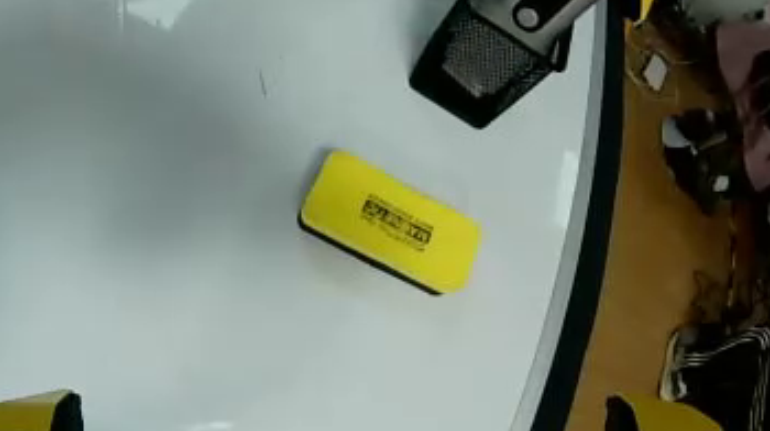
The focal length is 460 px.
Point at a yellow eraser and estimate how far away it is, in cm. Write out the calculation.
Pixel: (359, 207)
Endpoints: (312, 183), (470, 267)
Span in the image = √((470 - 312)² + (267 - 183)²) = 179 px
Physical span ≈ 10.9 cm
Distance = focal length × physical span / span in the image = 460 × 10.9 / 179 = 28.0 cm
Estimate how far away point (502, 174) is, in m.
0.339
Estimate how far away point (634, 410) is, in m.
0.075
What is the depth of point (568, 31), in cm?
27.3
